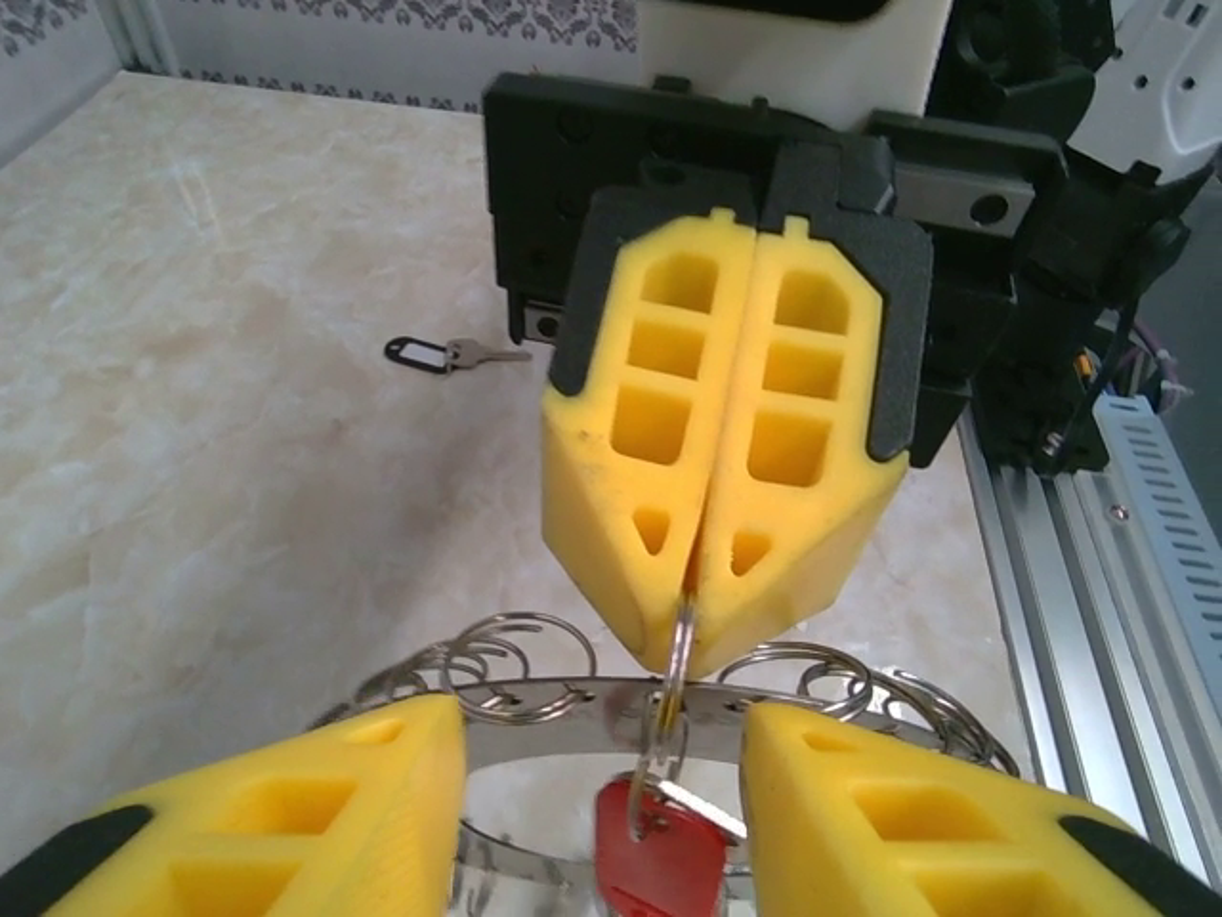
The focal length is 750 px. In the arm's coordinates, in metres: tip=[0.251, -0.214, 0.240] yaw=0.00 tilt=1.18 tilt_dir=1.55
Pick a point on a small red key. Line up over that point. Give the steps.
Small red key: at (663, 874)
Where the gripper would land: (592, 828)
Error right in the image ~ 0.011 m
Error up in the image ~ -0.006 m
Image right, in the arm's axes = (cos(yaw), sin(yaw)) = (cos(0.00), sin(0.00)) = (1.000, 0.000)
Image up, in the arm's axes = (-sin(yaw), cos(yaw)) = (0.000, 1.000)
Move = error right * image right + error up * image up = 0.011 * (1.000, 0.000) + (-0.006) * (0.000, 1.000) = (0.011, -0.006) m
Goal = tip + move = (0.251, -0.214) + (0.011, -0.006) = (0.262, -0.220) m
Distance to move = sqrt(0.011**2 + (-0.006)**2) = 0.013 m
Lined up already (within 0.02 m)? 0.013 < 0.02, so yes
